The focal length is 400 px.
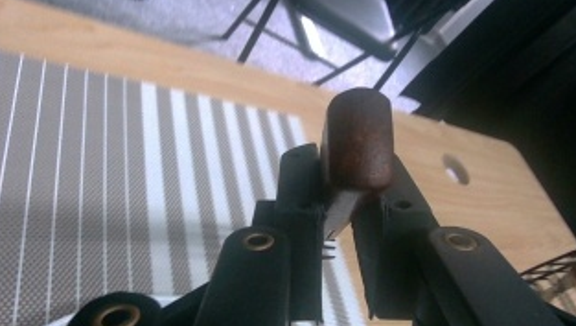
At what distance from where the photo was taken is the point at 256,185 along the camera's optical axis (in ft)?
1.02

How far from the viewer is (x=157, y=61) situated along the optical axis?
33.4 centimetres

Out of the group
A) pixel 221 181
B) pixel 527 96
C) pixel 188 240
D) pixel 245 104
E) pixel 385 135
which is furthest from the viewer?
pixel 527 96

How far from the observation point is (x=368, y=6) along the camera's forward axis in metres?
1.22

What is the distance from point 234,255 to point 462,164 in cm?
52.2

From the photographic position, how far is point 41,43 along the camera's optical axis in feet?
0.93

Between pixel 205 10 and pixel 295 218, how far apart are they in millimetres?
1614

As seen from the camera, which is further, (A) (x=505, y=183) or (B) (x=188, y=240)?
(A) (x=505, y=183)

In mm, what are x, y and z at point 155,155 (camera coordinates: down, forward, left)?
(-5, 278, 91)

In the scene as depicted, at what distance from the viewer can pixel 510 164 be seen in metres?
0.62

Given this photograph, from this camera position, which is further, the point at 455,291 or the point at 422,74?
the point at 422,74

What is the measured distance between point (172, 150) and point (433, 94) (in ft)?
4.86

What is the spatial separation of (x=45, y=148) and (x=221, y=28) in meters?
1.39

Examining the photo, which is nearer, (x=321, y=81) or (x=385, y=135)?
(x=385, y=135)

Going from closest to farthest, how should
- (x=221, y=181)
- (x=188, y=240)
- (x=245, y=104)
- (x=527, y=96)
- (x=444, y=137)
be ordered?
1. (x=188, y=240)
2. (x=221, y=181)
3. (x=245, y=104)
4. (x=444, y=137)
5. (x=527, y=96)

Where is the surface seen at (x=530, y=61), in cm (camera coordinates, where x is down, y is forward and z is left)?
(-37.1, 143.5, -89.0)

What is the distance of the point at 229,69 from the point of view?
38.0 centimetres

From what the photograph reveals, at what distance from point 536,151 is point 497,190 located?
3.473ft

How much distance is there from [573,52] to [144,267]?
5.330 feet

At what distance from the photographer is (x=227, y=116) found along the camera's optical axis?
340 millimetres

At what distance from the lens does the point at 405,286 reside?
78mm

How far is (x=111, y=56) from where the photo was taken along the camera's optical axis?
31.0cm

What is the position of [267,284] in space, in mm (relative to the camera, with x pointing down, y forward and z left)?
(19, 62, 3)
